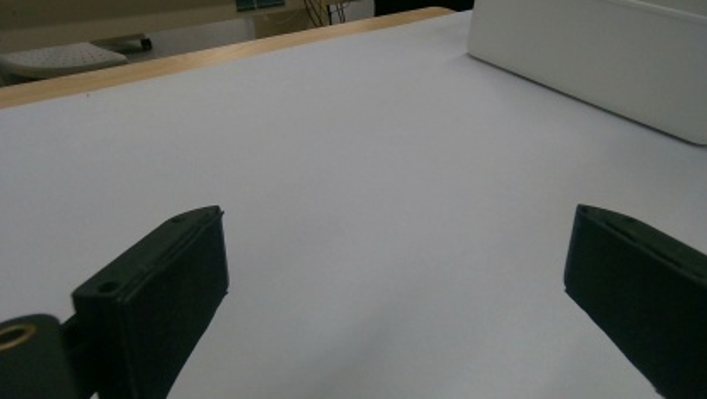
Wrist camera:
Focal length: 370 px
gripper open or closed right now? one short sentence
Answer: The gripper is open, with its two fingers wide apart.
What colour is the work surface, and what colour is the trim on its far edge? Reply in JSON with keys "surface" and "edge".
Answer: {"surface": "white", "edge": "light wood"}
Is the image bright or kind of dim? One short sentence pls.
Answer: It's fairly dim, with the white areas looking grey.
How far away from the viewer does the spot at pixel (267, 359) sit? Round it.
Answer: about 16 cm
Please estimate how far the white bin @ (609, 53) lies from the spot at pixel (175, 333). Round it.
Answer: about 40 cm
